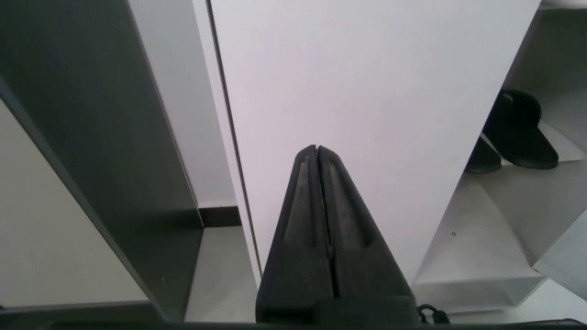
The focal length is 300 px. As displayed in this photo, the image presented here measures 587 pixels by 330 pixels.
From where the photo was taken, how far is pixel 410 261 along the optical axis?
0.45 m

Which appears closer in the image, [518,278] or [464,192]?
[518,278]

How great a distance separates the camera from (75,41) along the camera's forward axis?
336mm

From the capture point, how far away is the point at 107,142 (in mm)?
388

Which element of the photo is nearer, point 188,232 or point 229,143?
point 229,143

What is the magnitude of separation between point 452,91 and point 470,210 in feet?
1.43

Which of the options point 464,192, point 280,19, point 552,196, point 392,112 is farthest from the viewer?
point 464,192

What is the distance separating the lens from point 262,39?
9.21 inches

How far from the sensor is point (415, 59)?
0.25m

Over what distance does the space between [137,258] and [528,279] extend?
26.12 inches

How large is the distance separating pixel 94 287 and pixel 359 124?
46.8 cm

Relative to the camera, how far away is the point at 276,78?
255 millimetres

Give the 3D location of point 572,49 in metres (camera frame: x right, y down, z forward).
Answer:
(0.416, -0.179, 0.444)

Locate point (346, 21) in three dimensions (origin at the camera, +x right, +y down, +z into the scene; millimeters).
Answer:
(40, -112, 227)

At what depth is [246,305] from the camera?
62.4 cm

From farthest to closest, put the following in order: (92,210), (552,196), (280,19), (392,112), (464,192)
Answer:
1. (464,192)
2. (552,196)
3. (92,210)
4. (392,112)
5. (280,19)

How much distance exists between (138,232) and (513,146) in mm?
569

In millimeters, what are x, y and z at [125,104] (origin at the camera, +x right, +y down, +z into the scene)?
(-244, -94, 431)

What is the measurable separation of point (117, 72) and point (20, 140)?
0.554 ft

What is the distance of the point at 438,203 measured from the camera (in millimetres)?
364

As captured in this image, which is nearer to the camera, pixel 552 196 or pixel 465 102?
pixel 465 102

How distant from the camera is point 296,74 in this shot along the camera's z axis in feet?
0.83

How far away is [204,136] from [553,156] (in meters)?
0.57
